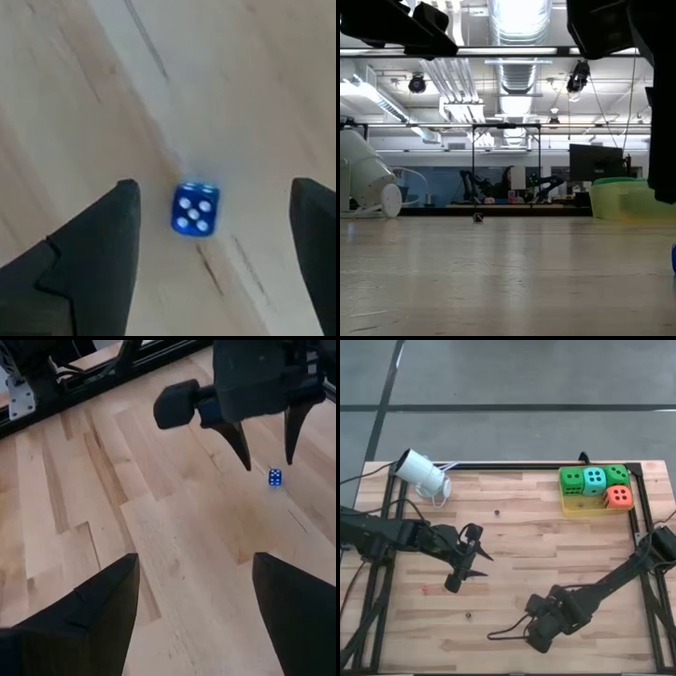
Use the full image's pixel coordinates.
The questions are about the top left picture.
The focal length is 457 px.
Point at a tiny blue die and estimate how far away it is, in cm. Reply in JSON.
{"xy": [196, 211], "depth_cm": 13.6}
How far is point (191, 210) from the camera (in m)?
0.137
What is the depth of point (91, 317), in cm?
6.7
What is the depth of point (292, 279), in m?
0.146
